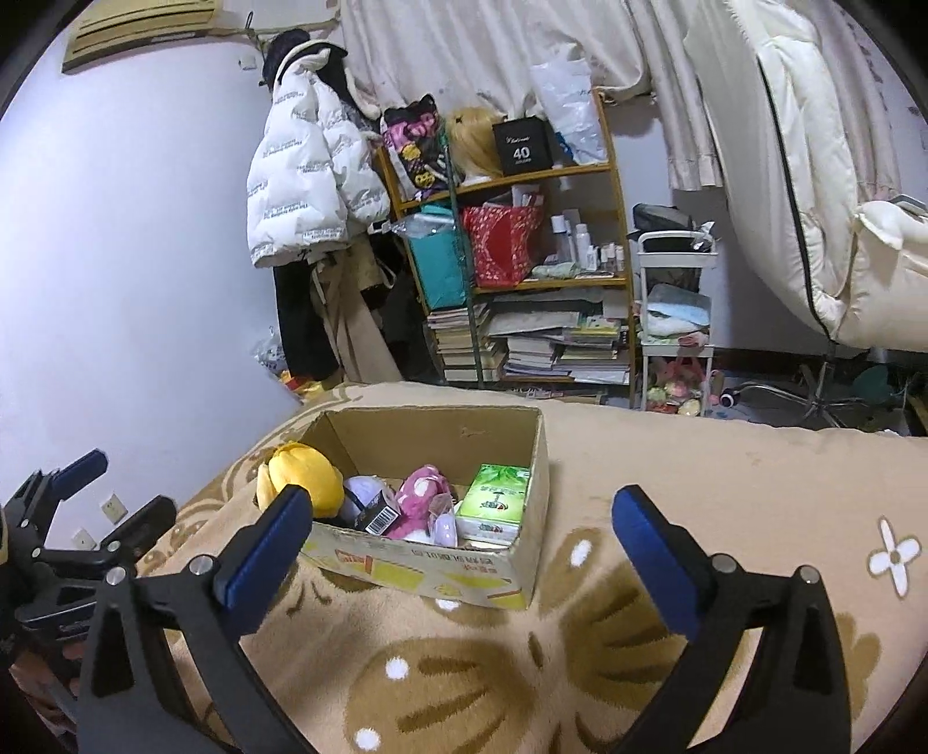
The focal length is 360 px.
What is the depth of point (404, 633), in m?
0.255
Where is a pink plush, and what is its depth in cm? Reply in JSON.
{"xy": [427, 482], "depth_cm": 32.8}
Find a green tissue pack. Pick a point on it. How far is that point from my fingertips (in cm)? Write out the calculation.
Where the fingertips would meet: pixel (465, 483), depth ≈ 12.9 cm
Green tissue pack: pixel (488, 514), depth ≈ 24.8 cm
Ahead = object depth − fingertip depth = 24.8 − 12.9 = 11.9 cm
Right of the fingertips ≈ 1.7 cm
Down from the fingertips ≈ 5.7 cm
Straight-line distance = √(ahead² + right² + down²) = √(11.9² + 1.7² + 5.7²) = 13.3 cm
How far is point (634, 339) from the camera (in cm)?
95.3
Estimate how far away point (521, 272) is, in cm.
103.2
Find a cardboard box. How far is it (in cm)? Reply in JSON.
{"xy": [388, 443], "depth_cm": 38.6}
